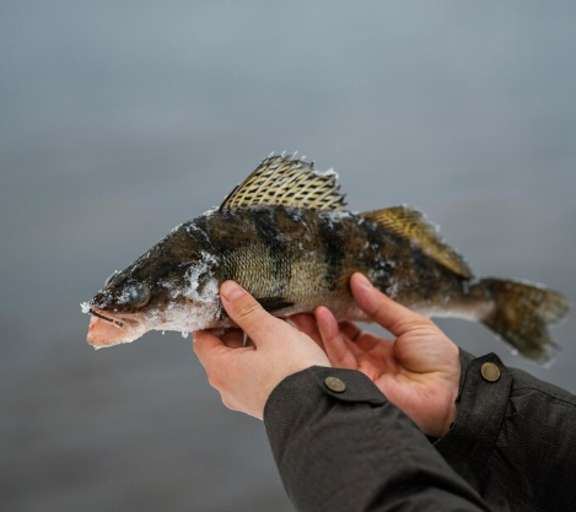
Q: camera to the jacket cuff at column 477, row 415 distance pls
I need it in millimetres. Digits only.
A: 797
